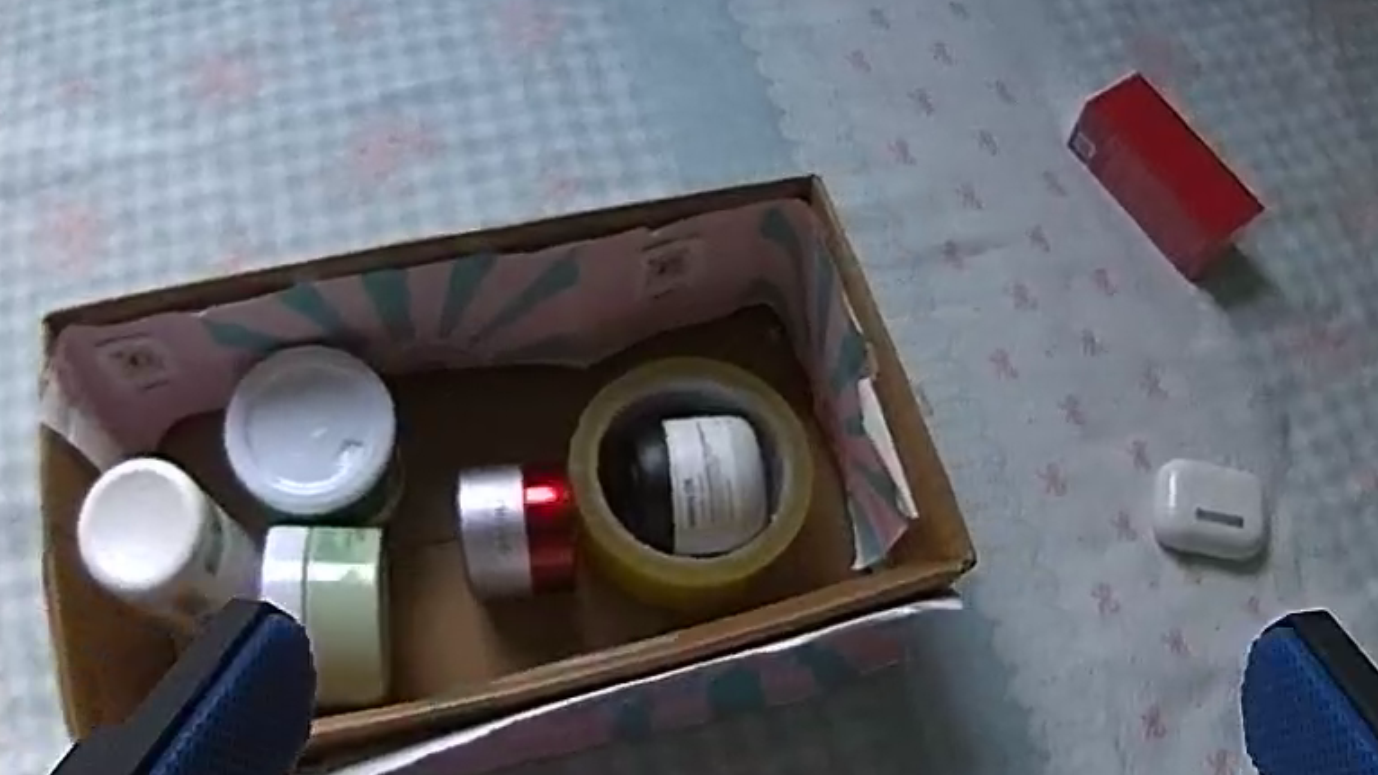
Operator: If you had to point to where the white-lidded jar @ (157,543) isn't, would you point right or left of centre?
A) right B) left
Robot: A) right
Operator: After swapping the white-lidded jar with the yellow tape roll, is the white-lidded jar on the left or right side of the yellow tape roll, as seen by the camera?
A) right B) left
Robot: A) right
